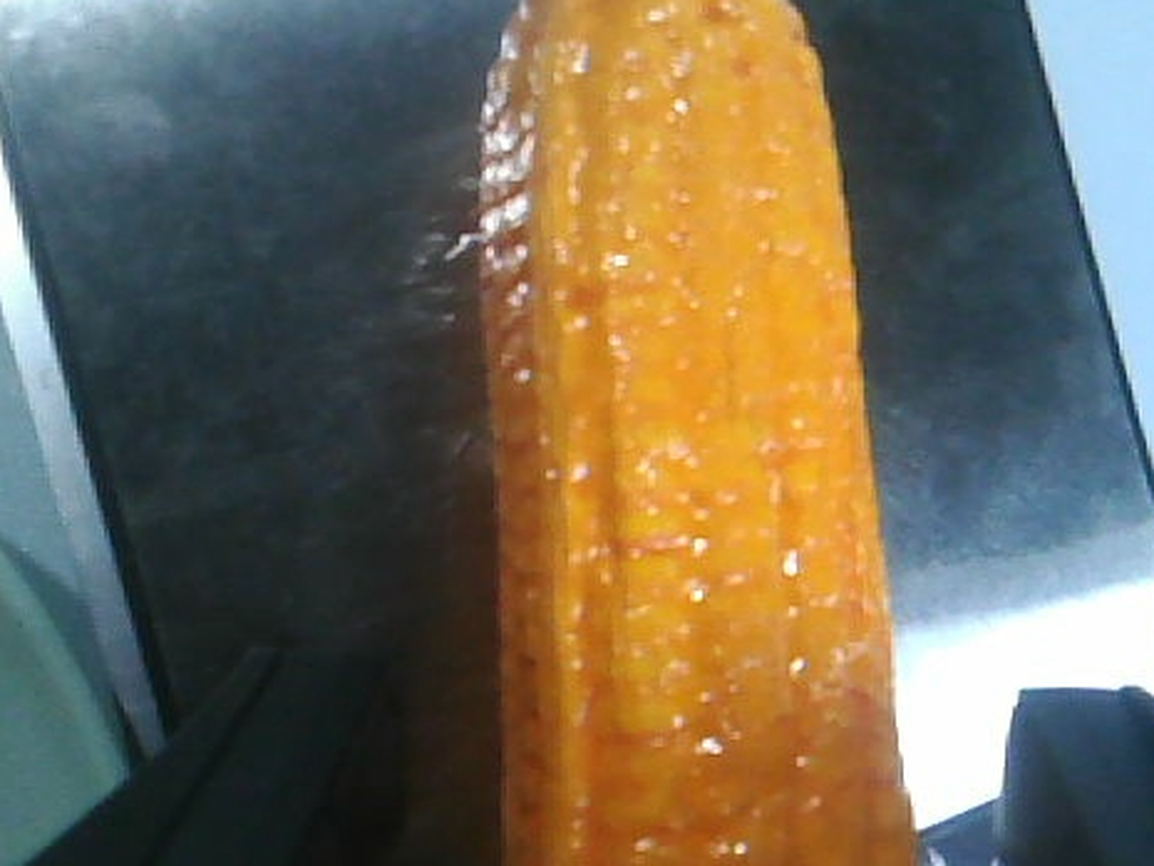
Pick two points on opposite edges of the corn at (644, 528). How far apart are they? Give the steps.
True size ≈ 3.6 cm
Opposite edges: (502, 533), (877, 521)
Size in pixels = √((877 - 502)² + (533 - 521)²) = 375 px
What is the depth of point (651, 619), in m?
0.105
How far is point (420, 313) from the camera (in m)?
0.146
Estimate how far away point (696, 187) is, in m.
0.115
